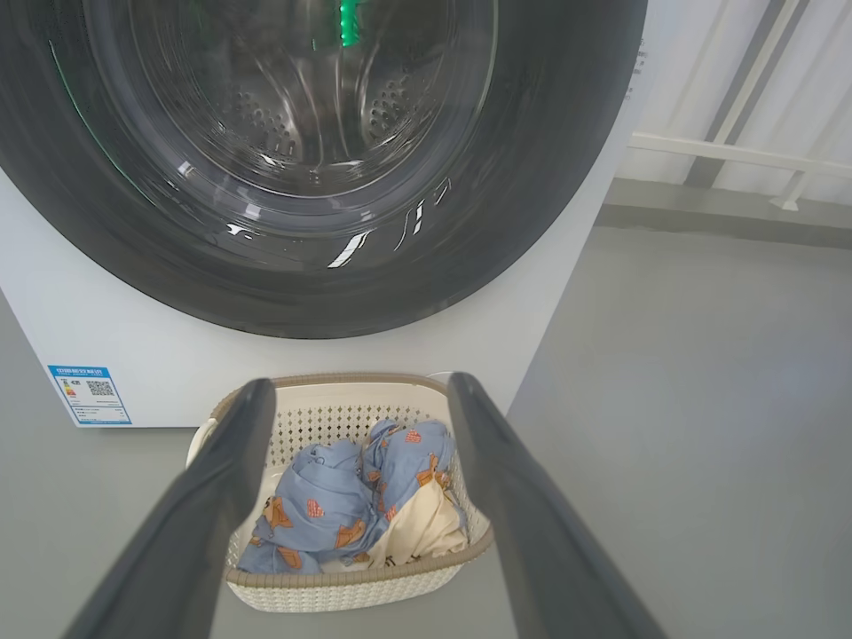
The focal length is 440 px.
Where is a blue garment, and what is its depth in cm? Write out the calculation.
Location: (321, 524)
Endpoints: (254, 529), (369, 489)
Span in the image = √((369 - 254)² + (529 - 489)²) = 122 px
True span ≈ 13.0 cm
Distance = focal length × true span / span in the image = 440 × 13.0 / 122 = 46.9 cm
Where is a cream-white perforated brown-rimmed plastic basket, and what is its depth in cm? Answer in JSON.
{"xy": [328, 405], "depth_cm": 52.6}
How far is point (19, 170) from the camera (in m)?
0.32
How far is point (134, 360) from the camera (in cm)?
48.0
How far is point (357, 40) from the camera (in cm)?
34.7
